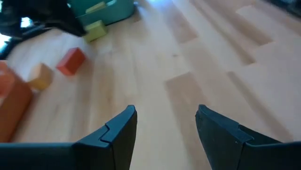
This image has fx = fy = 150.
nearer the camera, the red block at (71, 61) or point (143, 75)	point (143, 75)
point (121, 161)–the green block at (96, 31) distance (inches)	15.6
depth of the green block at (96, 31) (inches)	15.7
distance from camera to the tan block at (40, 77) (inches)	13.0
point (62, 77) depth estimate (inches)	13.8
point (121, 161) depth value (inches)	2.7
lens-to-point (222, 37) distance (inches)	10.6
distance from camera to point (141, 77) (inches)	10.7
